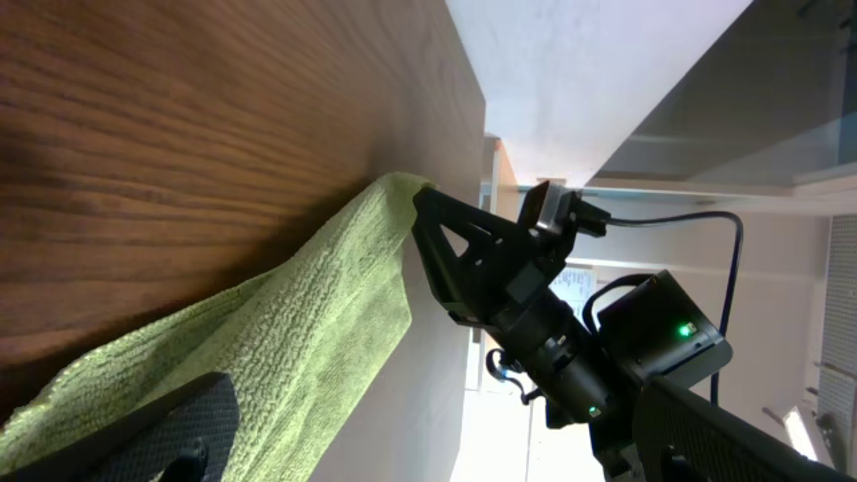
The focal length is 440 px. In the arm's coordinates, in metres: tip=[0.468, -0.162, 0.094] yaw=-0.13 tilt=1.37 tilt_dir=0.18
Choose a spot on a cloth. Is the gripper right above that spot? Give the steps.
Cloth: at (299, 332)
Spot straight below the gripper: (51, 349)
Gap right in the image ≈ 0.080 m
Gap up in the image ≈ -0.021 m (as if seen from straight overhead; perspective puts the point's pixel above the landing spot)
Image right, in the arm's axes = (cos(yaw), sin(yaw)) = (cos(-0.13), sin(-0.13)) = (0.992, -0.130)
Image up, in the arm's axes = (-sin(yaw), cos(yaw)) = (0.130, 0.992)
Move = gap right · image right + gap up · image up = 0.080 · (0.992, -0.130) + (-0.021) · (0.130, 0.992) = (0.077, -0.031) m
Goal = tip + move = (0.468, -0.162) + (0.077, -0.031) = (0.545, -0.193) m
Length of the move = √(0.077² + (-0.031)²) = 0.083 m
Lined up (within 0.02 m)? 0.083 ≥ 0.02, so no
